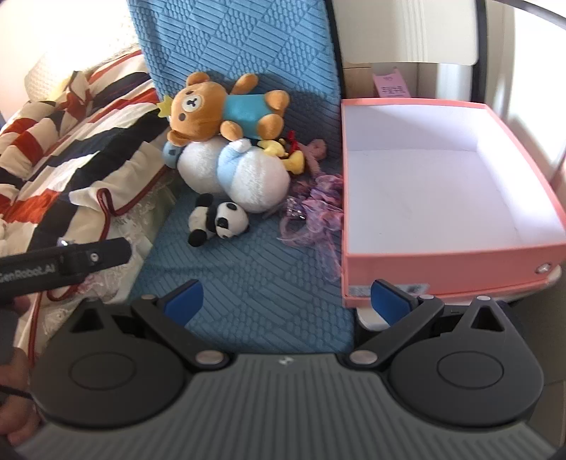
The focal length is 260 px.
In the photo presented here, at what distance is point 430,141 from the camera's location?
42.9 centimetres

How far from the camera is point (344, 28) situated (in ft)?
1.10

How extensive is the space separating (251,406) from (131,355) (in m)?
0.03

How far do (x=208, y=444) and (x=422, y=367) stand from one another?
0.05 meters

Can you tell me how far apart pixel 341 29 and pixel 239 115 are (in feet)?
0.77

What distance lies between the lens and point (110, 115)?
512 mm

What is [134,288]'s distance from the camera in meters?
0.36

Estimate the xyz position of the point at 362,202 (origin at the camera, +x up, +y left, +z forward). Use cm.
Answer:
(4.7, -11.3, 39.7)

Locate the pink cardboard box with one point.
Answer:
(439,269)

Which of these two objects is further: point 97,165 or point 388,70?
point 388,70

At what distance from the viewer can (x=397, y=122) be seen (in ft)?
1.37

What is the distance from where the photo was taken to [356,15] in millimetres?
315

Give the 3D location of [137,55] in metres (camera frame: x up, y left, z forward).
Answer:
(0.727, 0.630, 0.757)

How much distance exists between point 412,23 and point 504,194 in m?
0.33

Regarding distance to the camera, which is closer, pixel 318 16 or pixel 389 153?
pixel 318 16

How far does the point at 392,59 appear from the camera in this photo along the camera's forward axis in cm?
36.8

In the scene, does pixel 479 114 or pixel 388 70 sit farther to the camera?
pixel 388 70

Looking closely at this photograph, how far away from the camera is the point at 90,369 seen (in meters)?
0.04
